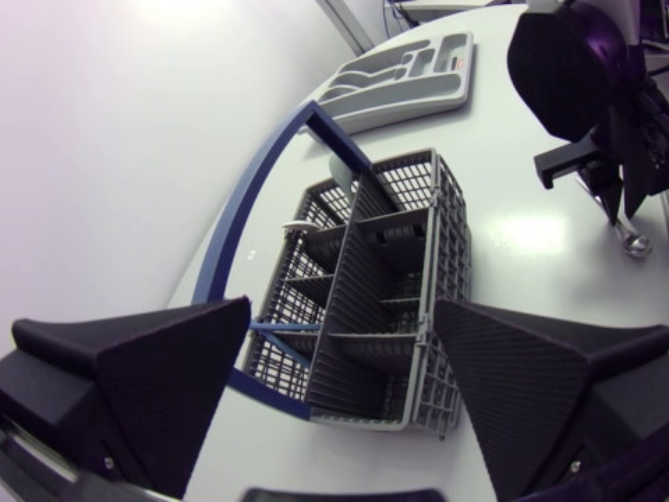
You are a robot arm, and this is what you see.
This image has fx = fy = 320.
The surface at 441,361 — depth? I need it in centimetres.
Somewhere near 18.5cm.

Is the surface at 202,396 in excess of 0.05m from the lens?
yep

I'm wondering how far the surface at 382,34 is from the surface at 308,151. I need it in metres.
It's about 1.020m.

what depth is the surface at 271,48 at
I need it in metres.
Depth: 0.895m.

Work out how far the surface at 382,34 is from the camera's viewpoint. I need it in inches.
I'd say 48.5in.

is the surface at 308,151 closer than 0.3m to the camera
nope

